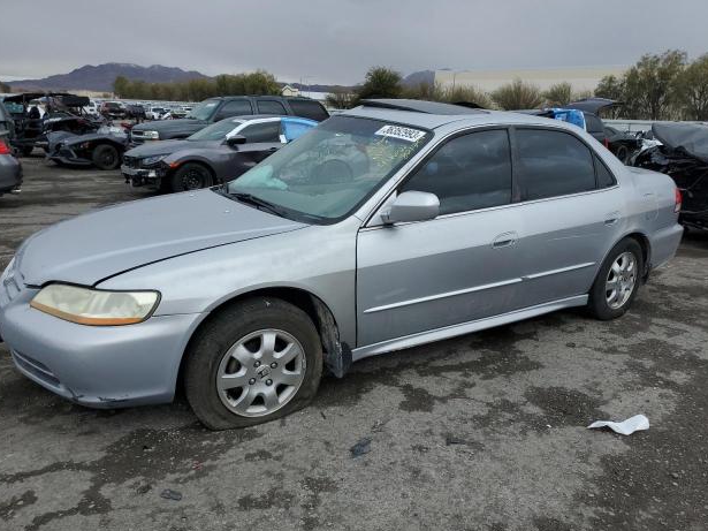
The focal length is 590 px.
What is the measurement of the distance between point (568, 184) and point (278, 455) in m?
2.69

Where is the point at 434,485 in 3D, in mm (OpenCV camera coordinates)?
(357, 974, 2596)

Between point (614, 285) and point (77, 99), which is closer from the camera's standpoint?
point (614, 285)

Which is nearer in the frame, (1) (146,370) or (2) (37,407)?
(1) (146,370)

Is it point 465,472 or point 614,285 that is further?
point 614,285

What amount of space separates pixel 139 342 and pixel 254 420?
0.74 m

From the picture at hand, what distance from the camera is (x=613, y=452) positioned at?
115 inches

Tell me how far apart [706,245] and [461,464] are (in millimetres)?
6521

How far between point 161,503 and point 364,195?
1.81 meters

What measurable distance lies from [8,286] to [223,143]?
21.3ft

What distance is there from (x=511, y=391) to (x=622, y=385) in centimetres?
73

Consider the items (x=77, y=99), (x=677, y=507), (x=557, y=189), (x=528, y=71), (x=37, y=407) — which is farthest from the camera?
(x=528, y=71)

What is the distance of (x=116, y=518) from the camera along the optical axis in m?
2.32

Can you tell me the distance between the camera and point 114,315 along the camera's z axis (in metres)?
2.59

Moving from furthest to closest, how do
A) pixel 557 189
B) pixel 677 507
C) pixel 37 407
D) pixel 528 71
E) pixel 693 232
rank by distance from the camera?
pixel 528 71 > pixel 693 232 > pixel 557 189 > pixel 37 407 > pixel 677 507

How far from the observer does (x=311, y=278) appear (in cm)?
296

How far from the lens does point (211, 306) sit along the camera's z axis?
8.90 ft

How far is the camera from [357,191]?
130 inches

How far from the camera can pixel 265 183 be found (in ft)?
12.6

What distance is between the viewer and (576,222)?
400cm

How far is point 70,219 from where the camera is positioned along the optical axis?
3.71m

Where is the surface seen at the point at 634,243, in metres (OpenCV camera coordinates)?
(2.18, -0.17, 4.55)

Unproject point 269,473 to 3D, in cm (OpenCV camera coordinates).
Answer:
(-38, 94, 264)
